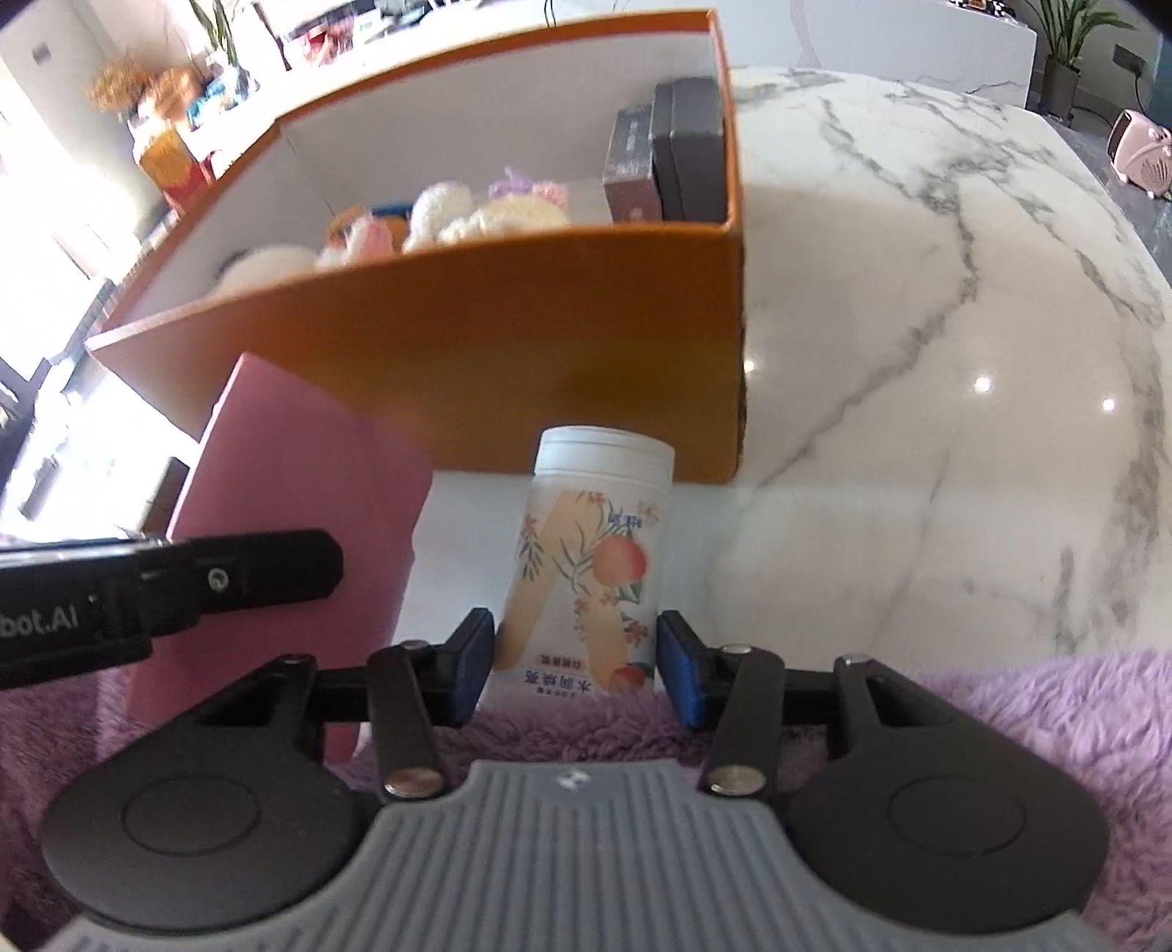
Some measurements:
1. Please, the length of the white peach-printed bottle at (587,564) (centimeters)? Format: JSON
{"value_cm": 6.6}
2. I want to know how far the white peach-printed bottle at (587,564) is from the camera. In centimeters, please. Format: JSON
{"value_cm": 13.0}
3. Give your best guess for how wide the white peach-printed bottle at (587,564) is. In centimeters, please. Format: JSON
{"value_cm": 3.5}
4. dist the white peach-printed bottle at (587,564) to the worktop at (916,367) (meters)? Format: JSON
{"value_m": 0.192}
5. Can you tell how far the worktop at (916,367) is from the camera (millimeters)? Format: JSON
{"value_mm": 215}
